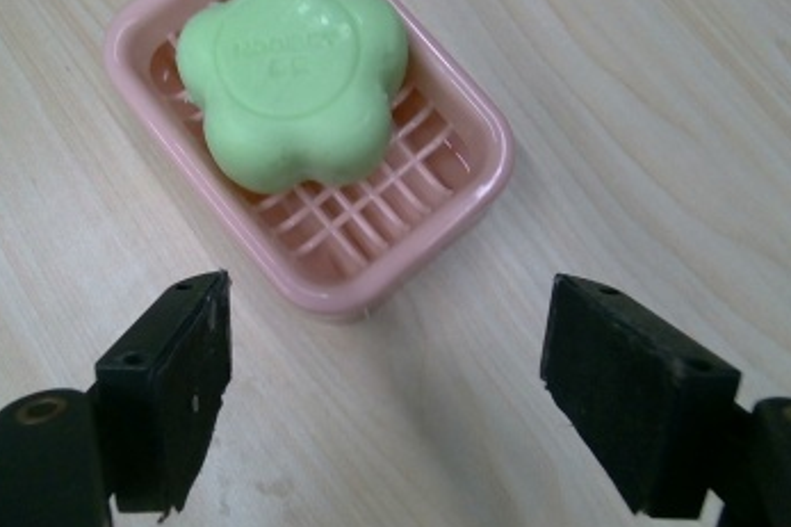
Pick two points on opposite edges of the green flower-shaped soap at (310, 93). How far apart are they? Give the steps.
Real size ≈ 5.9 cm
Endpoints: (188, 93), (395, 93)
Size in the image = 395 - 188 = 207 px
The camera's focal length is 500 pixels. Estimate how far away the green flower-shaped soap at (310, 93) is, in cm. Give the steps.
Distance from the camera = focal length · real size / size in the image = 500 · 5.9 / 207 = 14.3 cm
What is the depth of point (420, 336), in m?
0.170
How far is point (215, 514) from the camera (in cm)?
16.5
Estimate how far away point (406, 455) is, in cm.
16.5
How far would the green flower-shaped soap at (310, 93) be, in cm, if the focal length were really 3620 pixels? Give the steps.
Distance from the camera = focal length · real size / size in the image = 3620 · 5.9 / 207 = 103.2 cm
